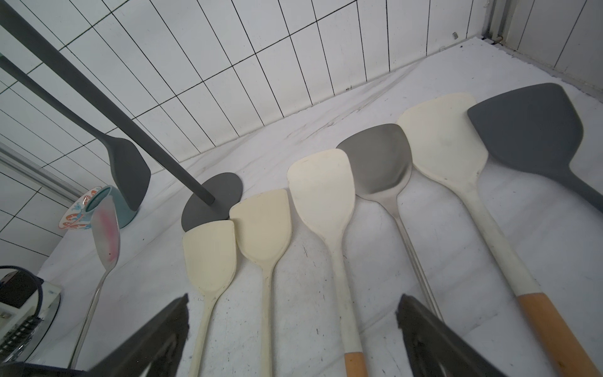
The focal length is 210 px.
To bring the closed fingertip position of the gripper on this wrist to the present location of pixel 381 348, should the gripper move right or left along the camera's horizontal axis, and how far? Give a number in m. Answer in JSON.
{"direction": "right", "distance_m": 0.080}

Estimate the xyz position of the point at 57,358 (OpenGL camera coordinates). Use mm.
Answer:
(-382, -258, -341)

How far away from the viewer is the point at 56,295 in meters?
0.44

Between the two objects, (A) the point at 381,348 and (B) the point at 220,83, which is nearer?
(A) the point at 381,348

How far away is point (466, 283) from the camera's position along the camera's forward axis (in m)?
0.19

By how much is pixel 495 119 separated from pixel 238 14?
43.5 centimetres

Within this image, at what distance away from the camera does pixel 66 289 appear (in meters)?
0.45

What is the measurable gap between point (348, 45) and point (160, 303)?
55.1 cm

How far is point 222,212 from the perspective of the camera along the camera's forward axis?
38.7cm

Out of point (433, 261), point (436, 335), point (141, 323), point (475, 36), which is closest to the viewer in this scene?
point (436, 335)

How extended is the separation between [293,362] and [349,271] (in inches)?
4.08

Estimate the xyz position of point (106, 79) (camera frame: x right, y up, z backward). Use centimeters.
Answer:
(-41.3, 22.5, -46.6)

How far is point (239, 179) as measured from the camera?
1.412 feet

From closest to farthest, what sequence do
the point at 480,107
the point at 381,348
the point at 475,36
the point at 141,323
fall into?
the point at 381,348
the point at 480,107
the point at 141,323
the point at 475,36

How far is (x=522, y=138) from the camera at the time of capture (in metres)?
0.23

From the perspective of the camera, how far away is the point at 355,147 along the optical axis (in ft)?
0.97

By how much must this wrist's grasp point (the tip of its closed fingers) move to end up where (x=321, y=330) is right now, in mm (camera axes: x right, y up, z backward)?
(29, -88, -125)

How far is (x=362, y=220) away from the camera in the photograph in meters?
0.27

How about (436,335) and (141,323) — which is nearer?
(436,335)

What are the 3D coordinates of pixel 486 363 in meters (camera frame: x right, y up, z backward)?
(0.056, -0.047, -0.060)

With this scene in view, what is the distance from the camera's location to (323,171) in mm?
300

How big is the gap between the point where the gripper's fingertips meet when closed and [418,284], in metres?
0.17

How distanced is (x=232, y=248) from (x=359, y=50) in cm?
43.3

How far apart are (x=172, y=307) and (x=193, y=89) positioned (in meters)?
0.51

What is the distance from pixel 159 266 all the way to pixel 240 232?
7.39 inches

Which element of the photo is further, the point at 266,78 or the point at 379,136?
the point at 266,78

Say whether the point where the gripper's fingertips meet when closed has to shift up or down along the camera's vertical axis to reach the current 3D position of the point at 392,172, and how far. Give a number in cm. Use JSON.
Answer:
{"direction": "up", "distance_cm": 7.1}
